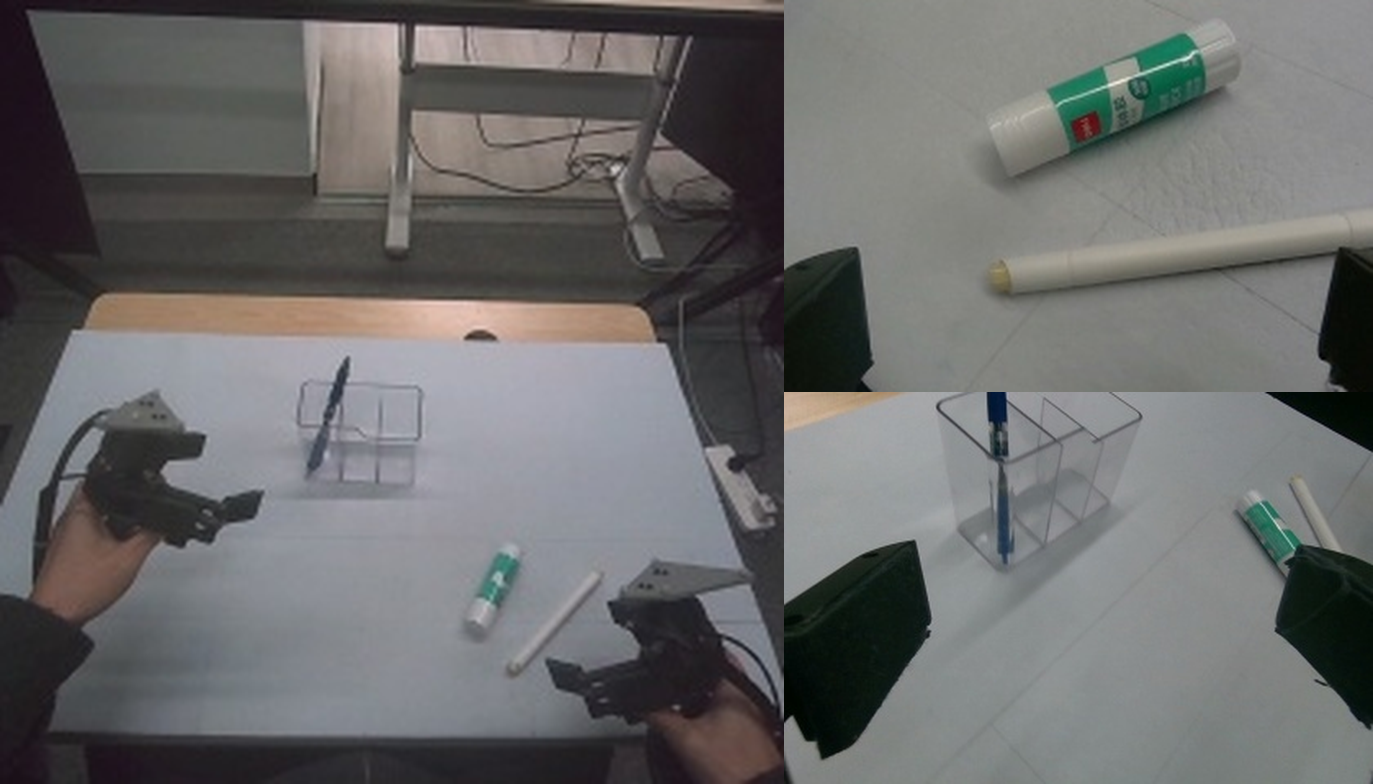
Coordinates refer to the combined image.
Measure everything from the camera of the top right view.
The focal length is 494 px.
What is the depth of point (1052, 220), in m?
0.19
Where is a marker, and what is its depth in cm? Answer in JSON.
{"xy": [1215, 248], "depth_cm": 16.5}
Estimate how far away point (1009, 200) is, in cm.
19.7
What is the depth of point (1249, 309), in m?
0.17
